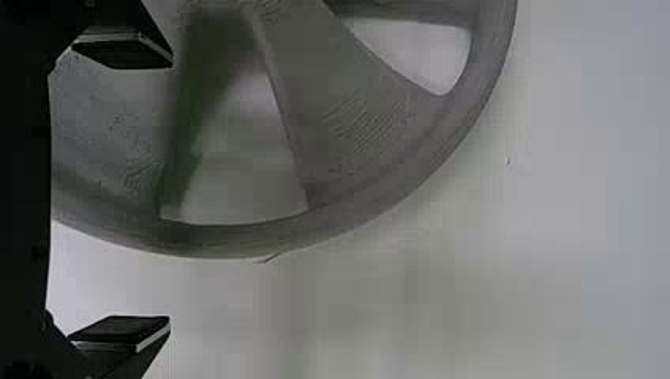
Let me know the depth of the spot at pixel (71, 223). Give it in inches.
5.5
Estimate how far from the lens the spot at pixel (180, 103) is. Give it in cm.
18.0
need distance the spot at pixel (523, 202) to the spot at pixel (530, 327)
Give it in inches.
3.0
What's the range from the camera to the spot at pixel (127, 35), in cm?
11.6
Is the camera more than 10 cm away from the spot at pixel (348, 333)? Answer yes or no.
Yes
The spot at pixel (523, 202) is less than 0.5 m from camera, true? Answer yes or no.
Yes
